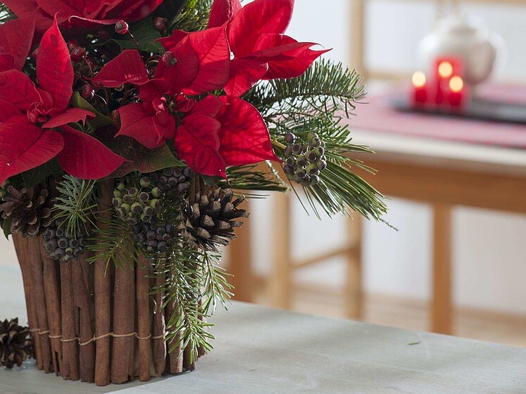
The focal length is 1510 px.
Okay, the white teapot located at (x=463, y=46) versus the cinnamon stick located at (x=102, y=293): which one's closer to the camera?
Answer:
the cinnamon stick
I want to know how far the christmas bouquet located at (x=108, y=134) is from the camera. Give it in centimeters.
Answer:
107.1 centimeters
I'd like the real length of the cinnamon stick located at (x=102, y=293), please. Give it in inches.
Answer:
5.9 inches
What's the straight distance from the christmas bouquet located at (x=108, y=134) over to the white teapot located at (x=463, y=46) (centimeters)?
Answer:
167.1 centimeters
